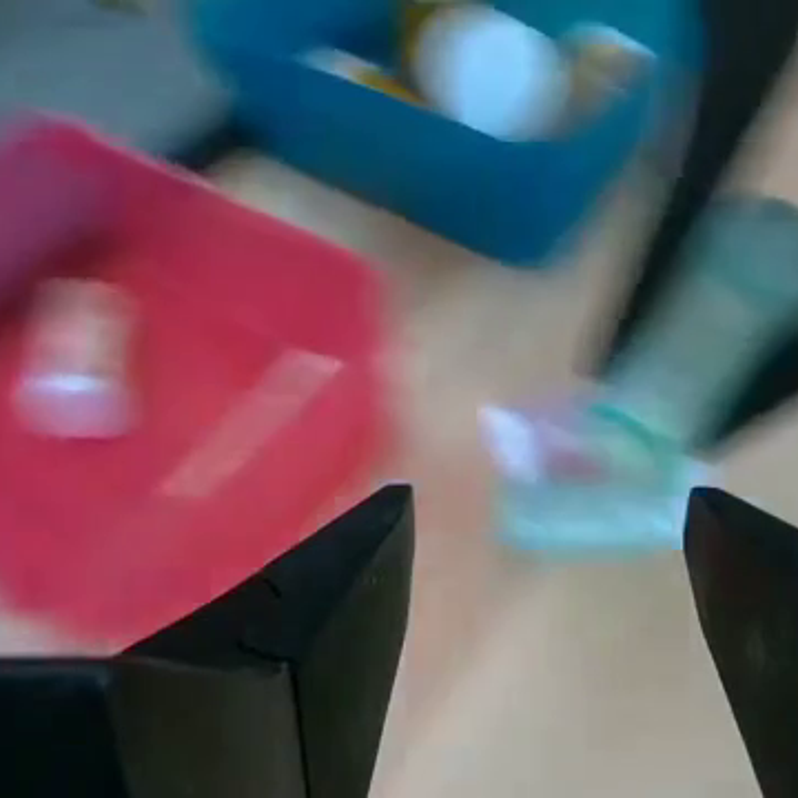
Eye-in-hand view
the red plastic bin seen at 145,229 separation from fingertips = 0.25 meters
